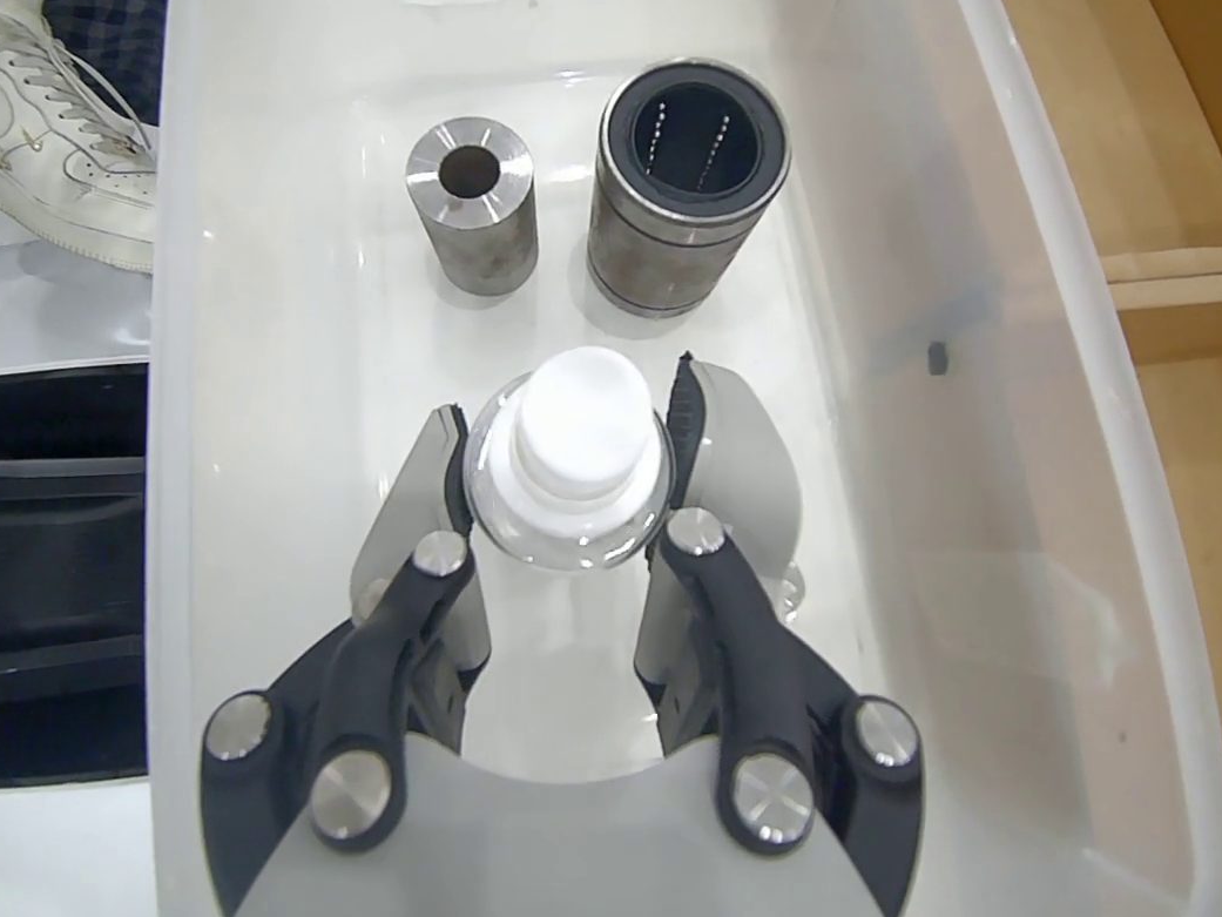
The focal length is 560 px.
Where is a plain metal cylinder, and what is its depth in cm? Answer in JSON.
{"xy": [472, 167], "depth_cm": 17.0}
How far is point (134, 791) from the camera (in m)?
0.364
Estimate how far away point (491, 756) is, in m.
0.180
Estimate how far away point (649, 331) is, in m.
0.211
